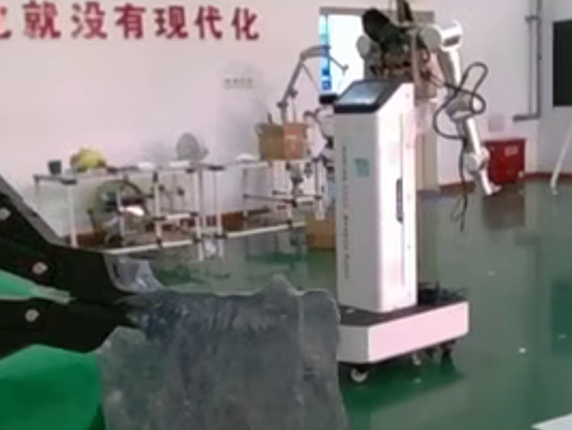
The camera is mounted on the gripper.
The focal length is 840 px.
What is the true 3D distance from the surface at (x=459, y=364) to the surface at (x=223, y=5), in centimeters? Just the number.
388.5

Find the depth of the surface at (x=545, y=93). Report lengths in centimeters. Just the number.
792.0

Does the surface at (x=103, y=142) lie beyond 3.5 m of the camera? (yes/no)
Yes

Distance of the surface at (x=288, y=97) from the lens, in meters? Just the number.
6.720

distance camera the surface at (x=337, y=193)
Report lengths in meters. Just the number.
3.466

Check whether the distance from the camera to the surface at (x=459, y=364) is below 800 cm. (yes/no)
Yes

